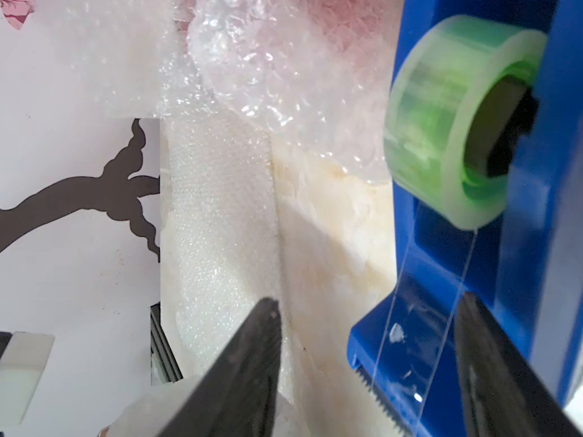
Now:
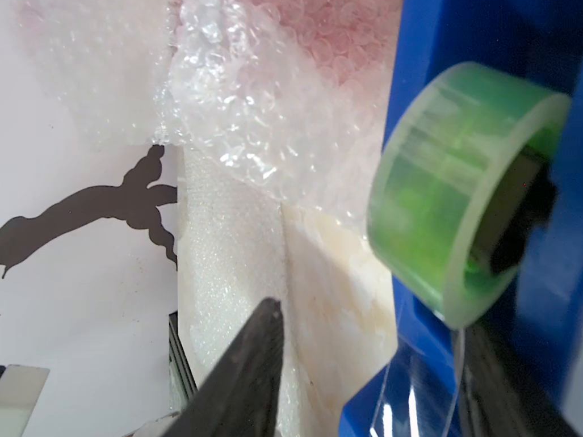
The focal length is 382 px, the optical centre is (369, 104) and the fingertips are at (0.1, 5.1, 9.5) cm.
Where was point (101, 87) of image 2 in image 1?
[109, 59]
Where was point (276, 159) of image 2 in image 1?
[291, 110]
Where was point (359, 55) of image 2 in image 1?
[359, 26]
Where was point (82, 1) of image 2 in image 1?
out of view
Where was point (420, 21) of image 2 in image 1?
out of view
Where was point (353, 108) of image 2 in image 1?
[357, 70]
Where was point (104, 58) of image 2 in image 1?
[111, 31]
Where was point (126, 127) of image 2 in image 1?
[132, 99]
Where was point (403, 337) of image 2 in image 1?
[406, 269]
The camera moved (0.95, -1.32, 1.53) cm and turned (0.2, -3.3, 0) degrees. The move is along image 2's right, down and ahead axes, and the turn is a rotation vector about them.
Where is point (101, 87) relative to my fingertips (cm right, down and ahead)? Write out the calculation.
Match in image 1: (109, 59)
Lens distortion: small
Corrected for the turn = (109, 59) rotated by (-0.2, 3.3, 0) degrees = (140, 62)
Disparity in x = 140 − 101 = 39 px
Pixels from centre = 140 − 369 = -229 px
Depth = (focal length × move right − pixels from centre × move ahead) ÷ disparity = (382 × 0.95 − (-229) × 1.53) ÷ 39 = (362.9 − (-350.37)) ÷ 39 = 713.27 ÷ 39 = 18.3 cm
Right of the camera = (x − centre x) × depth ÷ focal length = (101 − 369) × 18.3 ÷ 382 = -12.8 cm
Down from the camera = (y − centre y) × depth ÷ focal length = (87 − 104) × 18.3 ÷ 382 = -0.8 cm
Offset = (right, down, depth) − fingertips = (-12.8, -0.8, 18.3) − (0.1, 5.1, 9.5) = (-12.9, -5.9, 8.8) cm
Between the fingers? no
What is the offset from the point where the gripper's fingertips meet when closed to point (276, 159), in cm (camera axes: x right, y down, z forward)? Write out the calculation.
Match in image 1: (291, 110)
Lens distortion: small, but non-square pixels can throw off triangulation
Depth ≈ 11.8 cm
Right of the camera = (x − centre x) × depth ÷ focal length = (276 − 369) × 11.8 ÷ 382 = -2.9 cm
Down from the camera = (y − centre y) × depth ÷ focal length = (159 − 104) × 11.8 ÷ 382 = 1.7 cm
Offset = (right, down, depth) − fingertips = (-2.9, 1.7, 11.8) − (0.1, 5.1, 9.5) = (-3.0, -3.4, 2.3) cm
Between the fingers? no
